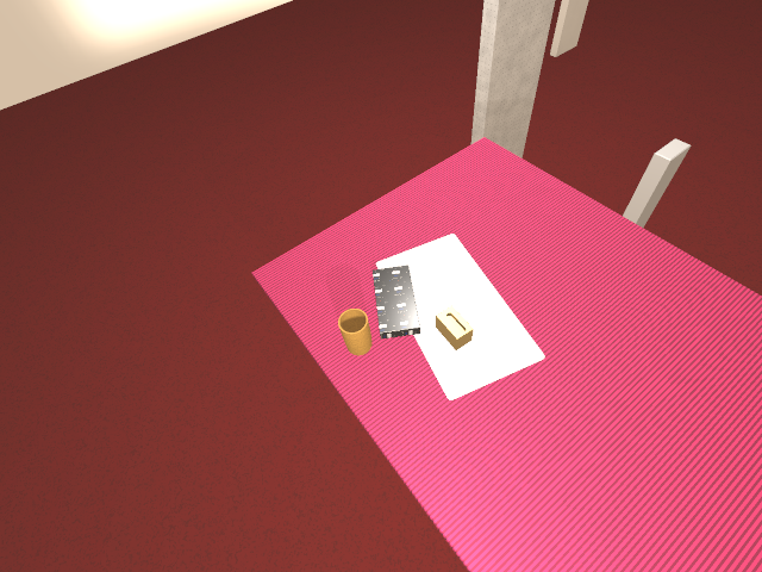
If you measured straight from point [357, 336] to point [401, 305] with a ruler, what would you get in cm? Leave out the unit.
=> 16.9
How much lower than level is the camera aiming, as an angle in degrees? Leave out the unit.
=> 53
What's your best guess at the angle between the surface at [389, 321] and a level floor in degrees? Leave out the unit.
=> 0
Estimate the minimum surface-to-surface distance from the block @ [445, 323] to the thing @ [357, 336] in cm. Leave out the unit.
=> 16.3
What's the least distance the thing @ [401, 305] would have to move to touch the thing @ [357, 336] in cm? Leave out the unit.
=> 2.1
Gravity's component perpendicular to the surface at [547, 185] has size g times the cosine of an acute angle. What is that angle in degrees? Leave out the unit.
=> 0
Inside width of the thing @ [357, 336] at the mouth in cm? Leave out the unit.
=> 6.2
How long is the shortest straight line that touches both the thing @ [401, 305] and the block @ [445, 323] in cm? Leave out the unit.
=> 4.1
